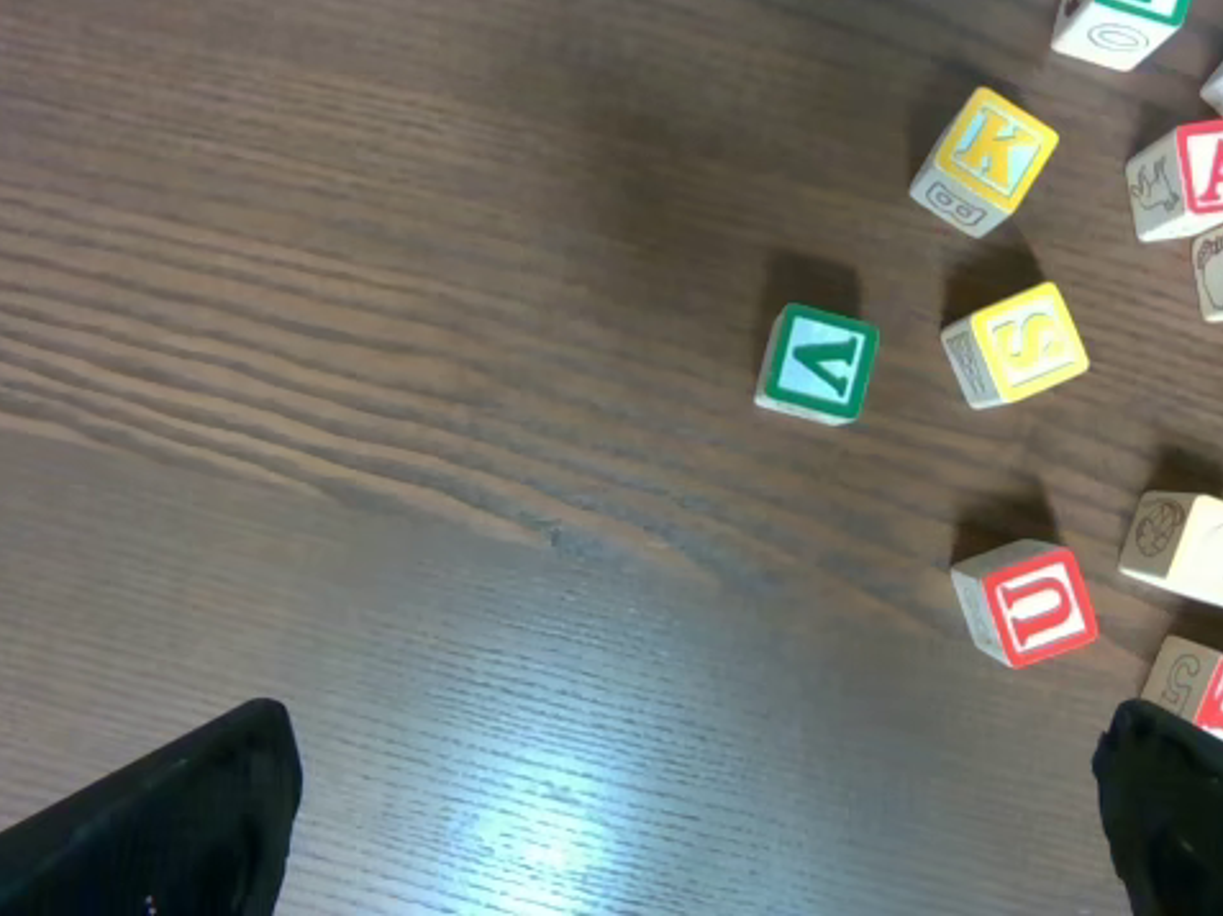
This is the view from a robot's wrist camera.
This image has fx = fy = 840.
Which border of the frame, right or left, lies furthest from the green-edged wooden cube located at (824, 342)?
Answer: left
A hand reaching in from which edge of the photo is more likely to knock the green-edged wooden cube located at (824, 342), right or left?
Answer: right
